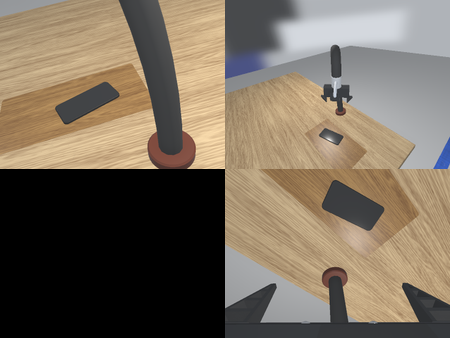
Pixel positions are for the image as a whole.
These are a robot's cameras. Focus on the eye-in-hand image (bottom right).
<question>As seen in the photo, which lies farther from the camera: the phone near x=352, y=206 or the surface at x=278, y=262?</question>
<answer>The surface at x=278, y=262</answer>
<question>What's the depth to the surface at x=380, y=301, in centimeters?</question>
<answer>About 62.5 cm</answer>
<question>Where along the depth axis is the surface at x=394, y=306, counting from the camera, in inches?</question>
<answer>About 25.8 in</answer>
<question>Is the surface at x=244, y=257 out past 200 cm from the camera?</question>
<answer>No</answer>
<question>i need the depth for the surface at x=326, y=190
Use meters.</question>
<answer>About 0.357 m</answer>
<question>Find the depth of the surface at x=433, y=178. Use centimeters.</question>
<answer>About 36.5 cm</answer>
